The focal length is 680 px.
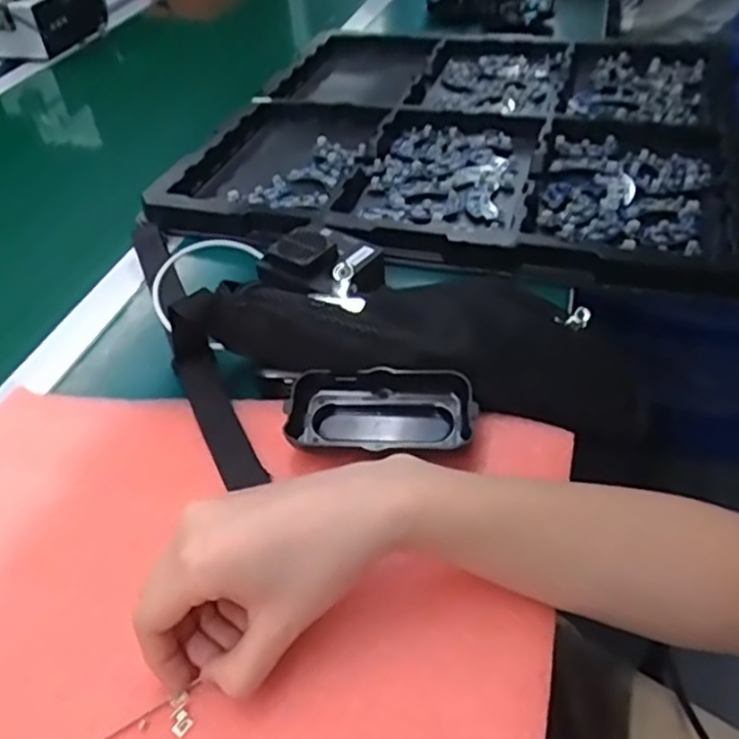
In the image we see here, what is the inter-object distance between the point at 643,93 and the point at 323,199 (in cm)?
43.7

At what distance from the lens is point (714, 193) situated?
0.624 meters

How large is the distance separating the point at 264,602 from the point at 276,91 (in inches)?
27.66

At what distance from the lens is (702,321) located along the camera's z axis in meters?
1.053

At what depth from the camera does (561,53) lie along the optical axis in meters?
0.915

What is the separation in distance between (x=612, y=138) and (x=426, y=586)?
1.811 feet

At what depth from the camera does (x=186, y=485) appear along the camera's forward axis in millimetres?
405

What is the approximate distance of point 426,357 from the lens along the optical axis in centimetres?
41.7

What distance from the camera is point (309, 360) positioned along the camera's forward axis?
1.422 feet

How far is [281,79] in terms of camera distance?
85.5cm

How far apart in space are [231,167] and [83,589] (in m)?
0.510

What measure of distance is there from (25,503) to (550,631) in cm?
30.5

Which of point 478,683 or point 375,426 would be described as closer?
point 478,683

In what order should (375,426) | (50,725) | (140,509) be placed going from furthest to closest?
1. (375,426)
2. (140,509)
3. (50,725)

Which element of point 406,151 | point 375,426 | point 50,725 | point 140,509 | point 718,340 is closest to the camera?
point 50,725

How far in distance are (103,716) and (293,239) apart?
35.3cm

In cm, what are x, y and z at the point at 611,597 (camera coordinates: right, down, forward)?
(11.4, 10.8, 32.5)

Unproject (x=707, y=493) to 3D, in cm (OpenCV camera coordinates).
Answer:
(65.2, 23.9, 133.0)

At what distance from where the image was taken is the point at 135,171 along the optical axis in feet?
4.421

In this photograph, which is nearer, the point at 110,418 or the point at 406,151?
the point at 110,418

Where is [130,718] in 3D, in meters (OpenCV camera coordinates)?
(-0.109, 0.159, 0.309)

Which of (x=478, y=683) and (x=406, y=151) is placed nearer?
(x=478, y=683)

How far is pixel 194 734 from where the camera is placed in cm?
30.4
